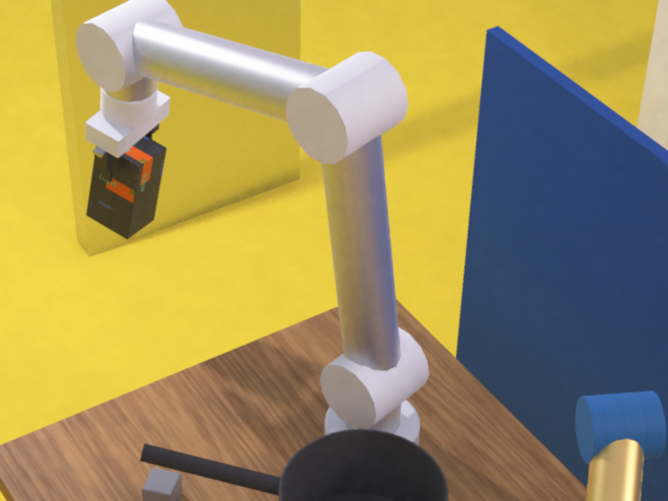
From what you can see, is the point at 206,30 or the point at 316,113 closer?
the point at 316,113

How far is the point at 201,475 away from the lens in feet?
6.00

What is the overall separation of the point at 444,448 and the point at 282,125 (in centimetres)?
180.8

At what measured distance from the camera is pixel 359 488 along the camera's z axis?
1.96 m

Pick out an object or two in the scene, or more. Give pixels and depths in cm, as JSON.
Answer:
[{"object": "cube", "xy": [162, 486], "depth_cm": 192.2}]

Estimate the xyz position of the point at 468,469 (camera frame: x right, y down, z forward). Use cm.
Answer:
(17.4, 28.4, 200.5)

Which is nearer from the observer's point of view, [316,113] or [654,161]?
[316,113]

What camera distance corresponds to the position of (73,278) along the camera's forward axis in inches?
140.11

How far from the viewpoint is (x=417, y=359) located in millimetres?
1957

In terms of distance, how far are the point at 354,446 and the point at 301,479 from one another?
0.252 ft

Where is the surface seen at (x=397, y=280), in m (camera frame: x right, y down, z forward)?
(0.148, 0.068, 3.576)

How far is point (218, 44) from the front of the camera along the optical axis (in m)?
1.86

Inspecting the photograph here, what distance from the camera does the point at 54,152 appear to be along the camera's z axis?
3.94m

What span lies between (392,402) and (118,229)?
497 mm

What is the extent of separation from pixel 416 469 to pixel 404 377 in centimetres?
11.9

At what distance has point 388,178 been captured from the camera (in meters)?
3.88

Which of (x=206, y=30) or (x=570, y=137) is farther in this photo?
(x=206, y=30)

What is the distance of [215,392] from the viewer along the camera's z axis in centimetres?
210.7
